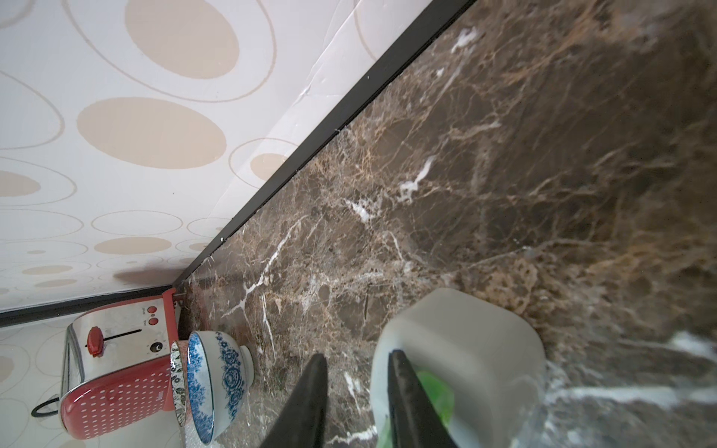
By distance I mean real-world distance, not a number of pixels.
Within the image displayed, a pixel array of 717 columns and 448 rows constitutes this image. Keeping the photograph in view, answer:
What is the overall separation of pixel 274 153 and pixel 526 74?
0.788 feet

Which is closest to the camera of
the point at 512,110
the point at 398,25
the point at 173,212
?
the point at 512,110

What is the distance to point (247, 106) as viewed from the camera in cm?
21.6

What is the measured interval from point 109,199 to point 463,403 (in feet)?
1.325

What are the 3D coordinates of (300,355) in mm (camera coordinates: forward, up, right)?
(243, -120, -55)

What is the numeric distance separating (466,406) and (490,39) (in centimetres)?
14.5

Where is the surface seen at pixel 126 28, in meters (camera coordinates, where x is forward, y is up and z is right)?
(0.143, 0.103, -0.132)

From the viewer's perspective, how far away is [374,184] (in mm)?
172

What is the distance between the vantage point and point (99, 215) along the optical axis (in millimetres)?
326

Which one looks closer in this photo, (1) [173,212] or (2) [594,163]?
(2) [594,163]

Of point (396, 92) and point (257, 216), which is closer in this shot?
point (396, 92)

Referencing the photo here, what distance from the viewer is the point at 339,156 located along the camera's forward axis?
197 mm

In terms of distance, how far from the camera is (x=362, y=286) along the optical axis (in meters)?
0.183

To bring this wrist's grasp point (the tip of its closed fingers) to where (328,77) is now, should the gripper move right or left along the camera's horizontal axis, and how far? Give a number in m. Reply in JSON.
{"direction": "left", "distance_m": 0.024}

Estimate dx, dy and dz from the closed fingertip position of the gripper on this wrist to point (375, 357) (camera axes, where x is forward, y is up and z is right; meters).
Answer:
(0.015, -0.005, 0.008)

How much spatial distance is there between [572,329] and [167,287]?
97.8 cm

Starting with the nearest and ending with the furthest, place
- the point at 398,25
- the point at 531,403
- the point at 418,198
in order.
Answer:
the point at 531,403 → the point at 418,198 → the point at 398,25

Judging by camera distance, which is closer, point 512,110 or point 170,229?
point 512,110

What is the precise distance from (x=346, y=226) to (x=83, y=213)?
1.164ft

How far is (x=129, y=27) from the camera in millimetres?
143

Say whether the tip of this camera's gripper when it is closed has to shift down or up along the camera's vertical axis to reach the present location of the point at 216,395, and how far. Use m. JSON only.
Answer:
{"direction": "down", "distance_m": 0.118}

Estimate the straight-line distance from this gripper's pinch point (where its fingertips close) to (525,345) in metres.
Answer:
0.067

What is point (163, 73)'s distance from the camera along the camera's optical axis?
173mm

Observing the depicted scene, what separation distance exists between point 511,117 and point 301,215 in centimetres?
17.8

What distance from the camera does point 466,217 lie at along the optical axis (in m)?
0.129

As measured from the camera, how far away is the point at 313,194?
223 millimetres

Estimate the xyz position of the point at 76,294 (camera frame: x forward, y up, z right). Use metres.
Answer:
(0.635, -0.171, -0.714)
